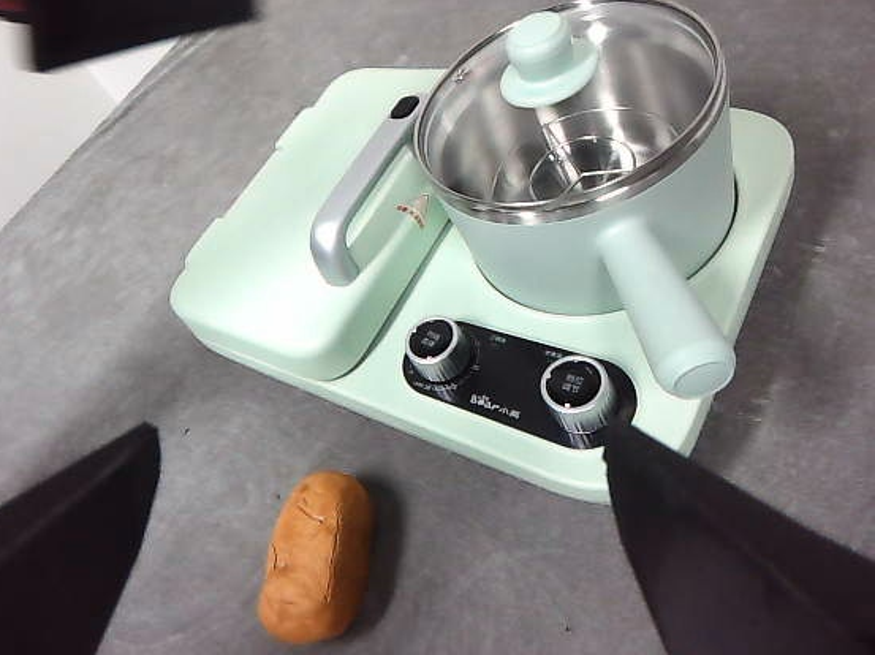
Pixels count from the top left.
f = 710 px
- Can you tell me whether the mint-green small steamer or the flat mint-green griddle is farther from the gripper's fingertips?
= flat mint-green griddle
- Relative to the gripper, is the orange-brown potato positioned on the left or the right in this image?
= left
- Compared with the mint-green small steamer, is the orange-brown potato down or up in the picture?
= down
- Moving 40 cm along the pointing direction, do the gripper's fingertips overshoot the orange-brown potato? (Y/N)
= Y
